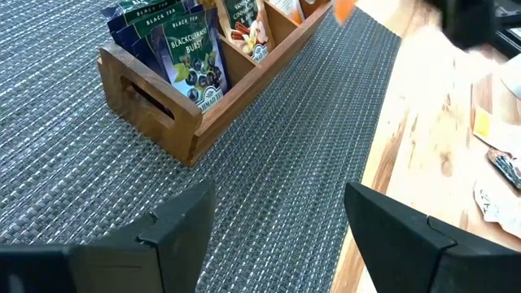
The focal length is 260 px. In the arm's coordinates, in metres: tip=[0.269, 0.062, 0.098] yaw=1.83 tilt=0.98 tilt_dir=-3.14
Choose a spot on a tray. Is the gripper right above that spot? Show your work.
Tray: at (187, 106)
Spot straight below the gripper: (230, 246)
Error right in the picture ≈ -0.046 m
Error up in the picture ≈ 0.062 m
Picture right, in the arm's axes = (cos(yaw), sin(yaw)) = (cos(1.83), sin(1.83)) = (-0.256, 0.967)
Picture up, in the arm's axes = (-sin(yaw), cos(yaw)) = (-0.967, -0.256)
Move = error right × picture right + error up × picture up = -0.046 × (-0.256, 0.967) + 0.062 × (-0.967, -0.256) = (-0.048, -0.060) m
New position = tip + move = (0.269, 0.062) + (-0.048, -0.060) = (0.221, 0.002) m
Length of the move = √((-0.048)² + (-0.060)²) = 0.077 m
Lined up (within 0.02 m)? 0.077 ≥ 0.02, so no
